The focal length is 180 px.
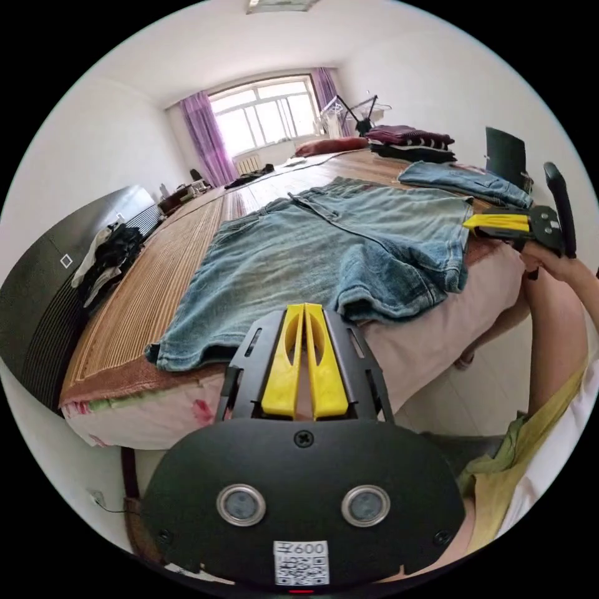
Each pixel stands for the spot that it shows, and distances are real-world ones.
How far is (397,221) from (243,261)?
1.123ft

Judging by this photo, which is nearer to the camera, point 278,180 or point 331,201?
point 331,201

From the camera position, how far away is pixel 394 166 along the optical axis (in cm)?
69.1

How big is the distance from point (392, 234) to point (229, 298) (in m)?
0.316

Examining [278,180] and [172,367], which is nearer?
[172,367]

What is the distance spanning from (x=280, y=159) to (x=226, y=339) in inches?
203.66

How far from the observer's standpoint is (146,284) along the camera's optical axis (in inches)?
18.50

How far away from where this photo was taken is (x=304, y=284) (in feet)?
0.855

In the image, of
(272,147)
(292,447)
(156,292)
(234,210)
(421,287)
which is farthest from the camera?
(272,147)

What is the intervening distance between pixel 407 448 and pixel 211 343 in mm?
232

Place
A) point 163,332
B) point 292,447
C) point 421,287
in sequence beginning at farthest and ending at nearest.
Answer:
1. point 163,332
2. point 421,287
3. point 292,447

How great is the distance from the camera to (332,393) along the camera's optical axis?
0.223ft

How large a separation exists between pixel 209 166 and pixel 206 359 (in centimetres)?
497.9

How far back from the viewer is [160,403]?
19.9 centimetres

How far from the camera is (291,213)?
1.396 ft

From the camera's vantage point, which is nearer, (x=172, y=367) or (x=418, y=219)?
(x=172, y=367)

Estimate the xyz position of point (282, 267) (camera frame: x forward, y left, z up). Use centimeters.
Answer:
(29.6, 3.5, 6.4)

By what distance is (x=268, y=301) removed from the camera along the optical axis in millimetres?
258

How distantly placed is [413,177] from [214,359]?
2.691ft

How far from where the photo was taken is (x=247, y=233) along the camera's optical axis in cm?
42.5

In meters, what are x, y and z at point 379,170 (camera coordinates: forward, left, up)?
(0.678, -0.380, 0.668)

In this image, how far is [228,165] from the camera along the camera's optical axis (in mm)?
3276

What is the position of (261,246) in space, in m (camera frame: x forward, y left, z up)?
(0.361, 0.089, 0.127)
